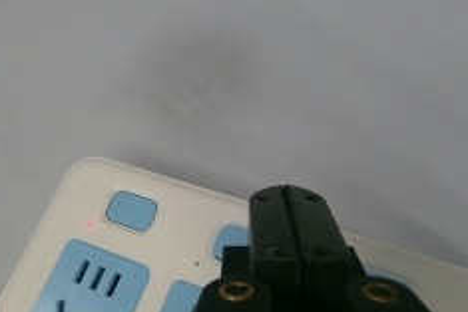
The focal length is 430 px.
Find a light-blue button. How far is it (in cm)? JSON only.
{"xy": [132, 211], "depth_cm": 14.8}
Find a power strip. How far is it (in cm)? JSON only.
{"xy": [120, 263], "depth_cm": 14.2}
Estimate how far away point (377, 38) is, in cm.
18.7
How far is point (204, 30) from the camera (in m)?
0.21
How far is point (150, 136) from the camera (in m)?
0.19
